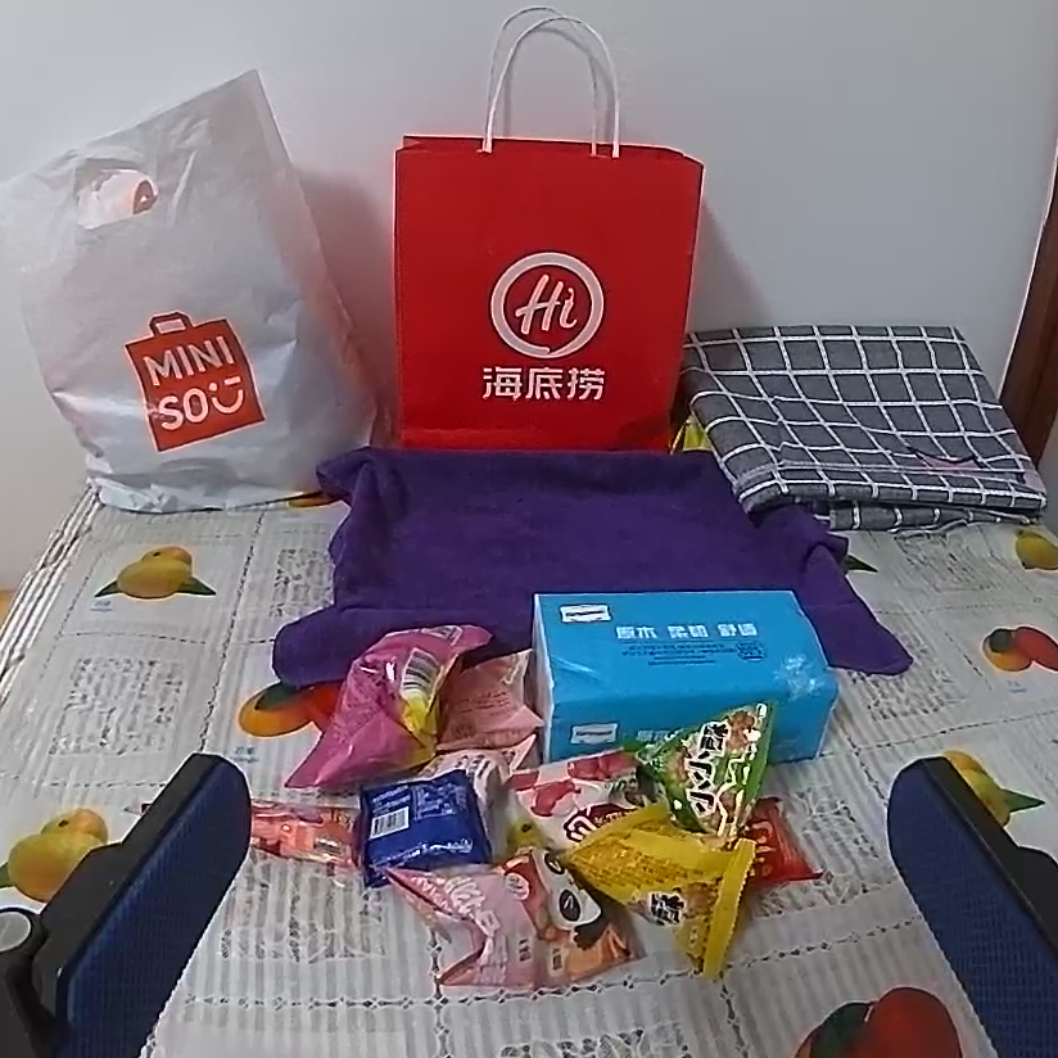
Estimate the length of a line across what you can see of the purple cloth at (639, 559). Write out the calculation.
Physical size ≈ 34.7 cm
Endpoints: (333, 566), (843, 556)
Apparent size = √((843 − 333)² + (566 − 556)²) = 510 px
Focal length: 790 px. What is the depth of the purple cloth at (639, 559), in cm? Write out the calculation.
Distance from the camera = focal length × physical size / apparent size = 790 × 34.7 / 510 = 53.8 cm
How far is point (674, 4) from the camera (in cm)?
55.2
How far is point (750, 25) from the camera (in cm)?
57.1
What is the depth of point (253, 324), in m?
0.508
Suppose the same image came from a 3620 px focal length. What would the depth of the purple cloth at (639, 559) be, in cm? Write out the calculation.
Distance from the camera = focal length × physical size / apparent size = 3620 × 34.7 / 510 = 246.3 cm
